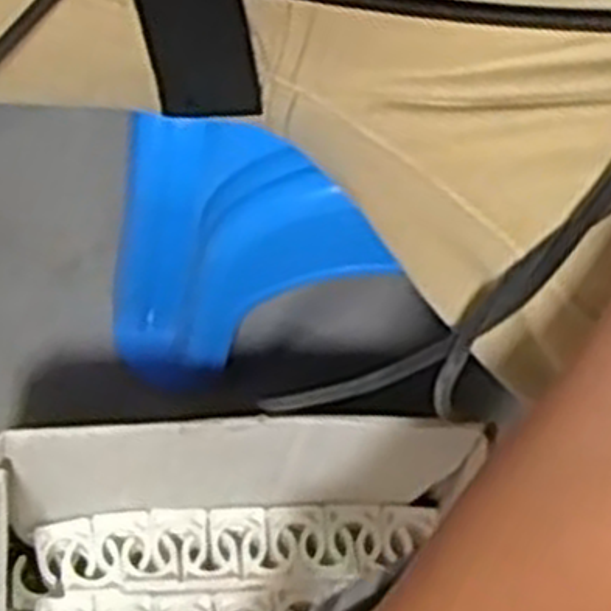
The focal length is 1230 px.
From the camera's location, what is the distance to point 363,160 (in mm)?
390

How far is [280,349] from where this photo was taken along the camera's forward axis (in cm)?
63.8

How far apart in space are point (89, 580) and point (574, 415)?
305 millimetres

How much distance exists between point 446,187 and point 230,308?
0.620ft

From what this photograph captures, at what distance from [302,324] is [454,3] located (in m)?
0.324

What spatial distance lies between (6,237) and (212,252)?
0.169 metres

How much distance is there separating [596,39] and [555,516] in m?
0.126

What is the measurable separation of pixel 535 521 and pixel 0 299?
0.394 meters

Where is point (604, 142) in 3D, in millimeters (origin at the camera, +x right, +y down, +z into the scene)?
(80, -44, 342)

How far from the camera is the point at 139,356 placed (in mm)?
619

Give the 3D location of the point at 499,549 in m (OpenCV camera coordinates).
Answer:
(0.047, 0.060, 0.307)

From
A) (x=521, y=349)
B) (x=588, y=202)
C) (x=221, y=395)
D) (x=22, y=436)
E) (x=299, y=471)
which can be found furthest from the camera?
(x=221, y=395)

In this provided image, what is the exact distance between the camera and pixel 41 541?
54.1 centimetres

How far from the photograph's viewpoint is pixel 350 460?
52.3 cm

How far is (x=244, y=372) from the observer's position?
0.630 metres

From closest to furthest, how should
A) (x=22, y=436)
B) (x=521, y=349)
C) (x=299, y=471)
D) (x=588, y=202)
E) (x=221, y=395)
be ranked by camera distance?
1. (x=588, y=202)
2. (x=521, y=349)
3. (x=22, y=436)
4. (x=299, y=471)
5. (x=221, y=395)

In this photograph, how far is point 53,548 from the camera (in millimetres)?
542

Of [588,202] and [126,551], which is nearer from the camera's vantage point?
[588,202]

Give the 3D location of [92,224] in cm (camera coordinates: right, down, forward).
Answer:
(-11.3, -4.3, 64.4)

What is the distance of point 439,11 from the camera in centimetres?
33.5

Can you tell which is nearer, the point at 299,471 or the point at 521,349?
the point at 521,349

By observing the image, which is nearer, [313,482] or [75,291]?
[313,482]

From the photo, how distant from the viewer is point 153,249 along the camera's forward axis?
1.791ft
